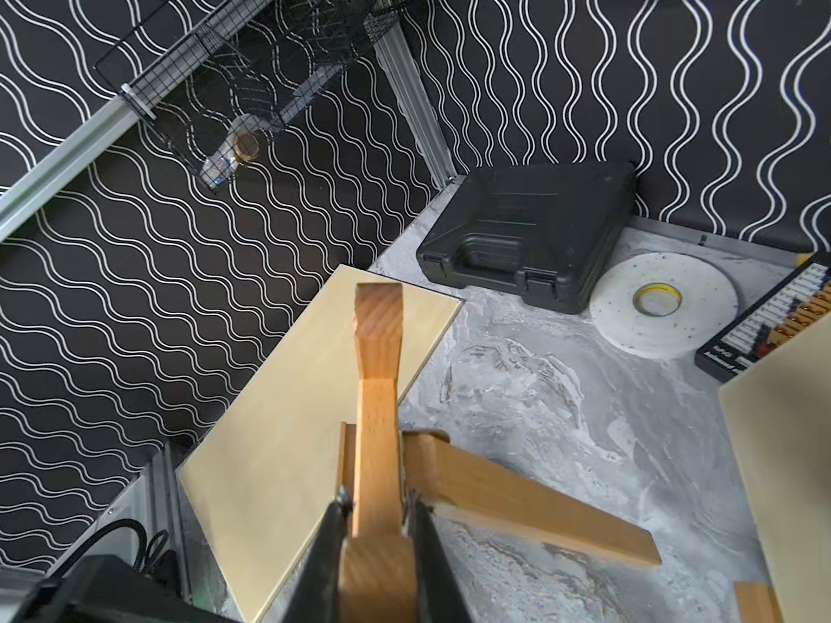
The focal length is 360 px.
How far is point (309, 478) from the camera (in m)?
0.480
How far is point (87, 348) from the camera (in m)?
0.541
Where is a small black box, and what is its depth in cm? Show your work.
Pixel: (529, 224)
Edges: (448, 202), (615, 242)
Span in pixels = sqrt((615 - 448)^2 + (242 - 202)^2) = 172 px
Actual span ≈ 22.8 cm
Depth = focal length * actual span / span in pixels = 360 * 22.8 / 172 = 47.7 cm
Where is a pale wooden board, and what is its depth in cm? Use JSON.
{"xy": [258, 473], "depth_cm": 52.6}
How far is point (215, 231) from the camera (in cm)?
57.2
